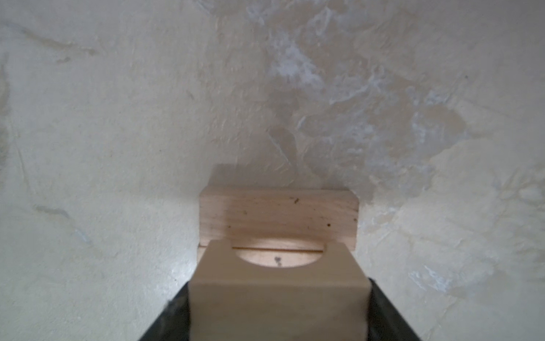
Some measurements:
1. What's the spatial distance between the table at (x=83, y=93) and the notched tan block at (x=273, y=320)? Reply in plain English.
Between the table at (x=83, y=93) and the notched tan block at (x=273, y=320), the distance is 12.9 cm.
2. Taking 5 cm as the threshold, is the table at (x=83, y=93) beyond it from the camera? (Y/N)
Y
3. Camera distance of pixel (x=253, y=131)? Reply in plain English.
Along the camera's viewing axis, pixel (x=253, y=131) is 12.4 cm out.
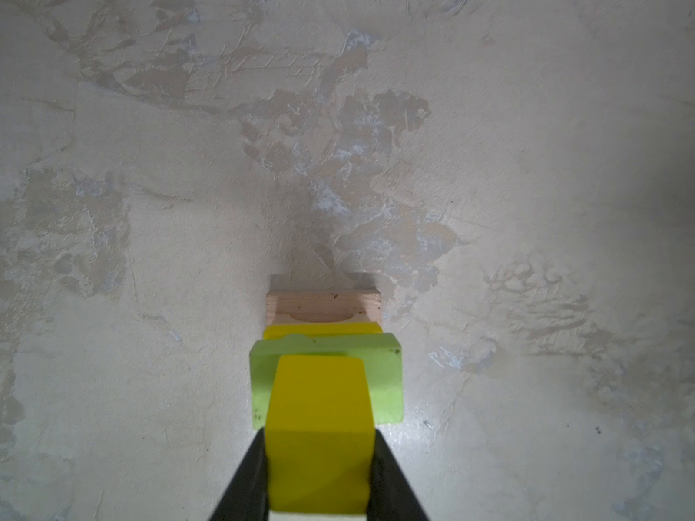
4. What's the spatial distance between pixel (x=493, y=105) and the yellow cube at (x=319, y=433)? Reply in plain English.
Between pixel (x=493, y=105) and the yellow cube at (x=319, y=433), the distance is 21.8 cm.
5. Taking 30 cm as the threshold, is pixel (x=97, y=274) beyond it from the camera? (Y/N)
N
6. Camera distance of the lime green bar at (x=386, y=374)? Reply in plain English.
Along the camera's viewing axis, the lime green bar at (x=386, y=374) is 11.8 cm out.
